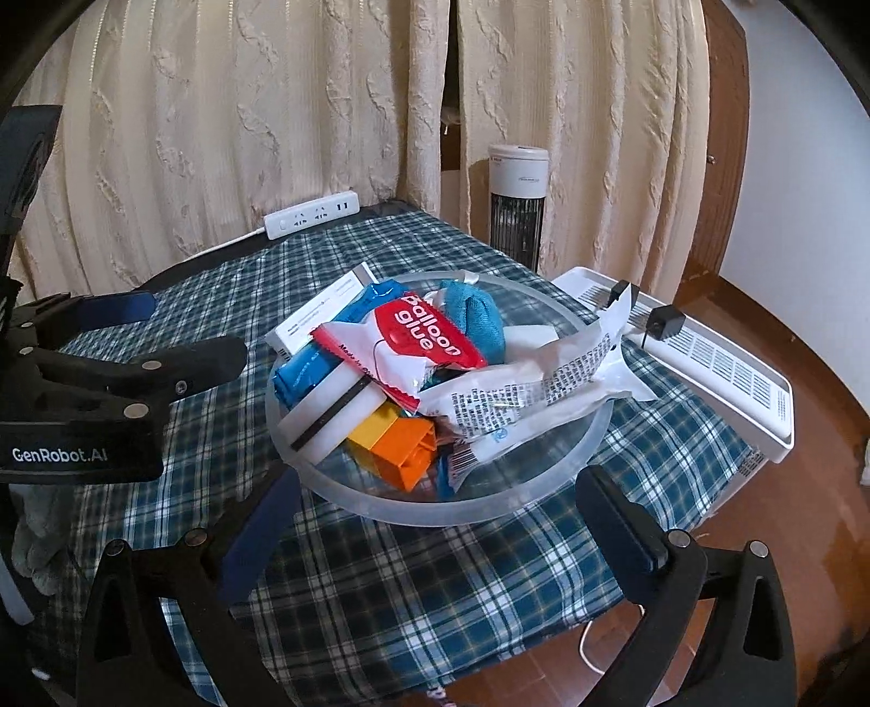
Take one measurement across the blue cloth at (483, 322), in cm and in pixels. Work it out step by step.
True size ≈ 5.7 cm
Edges: (446, 280), (505, 347)
Size in the image = √((505 − 446)² + (347 − 280)²) = 89 px
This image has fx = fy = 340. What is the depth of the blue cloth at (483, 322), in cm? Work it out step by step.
Depth = focal length × true size ÷ size in the image = 340 × 5.7 ÷ 89 = 21.8 cm
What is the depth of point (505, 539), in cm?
15.2
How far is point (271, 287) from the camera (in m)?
0.378
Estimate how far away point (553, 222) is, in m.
0.781
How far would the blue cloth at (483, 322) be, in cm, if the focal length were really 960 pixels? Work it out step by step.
Depth = focal length × true size ÷ size in the image = 960 × 5.7 ÷ 89 = 61.5 cm
